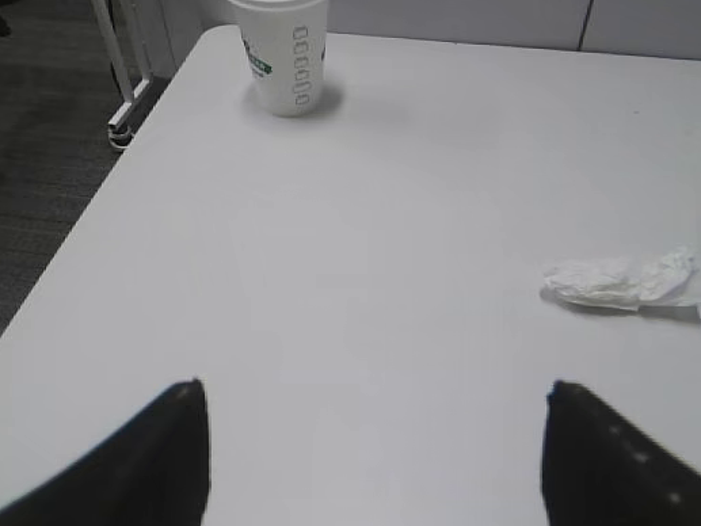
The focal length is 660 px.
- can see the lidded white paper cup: yes
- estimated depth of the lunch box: not in view
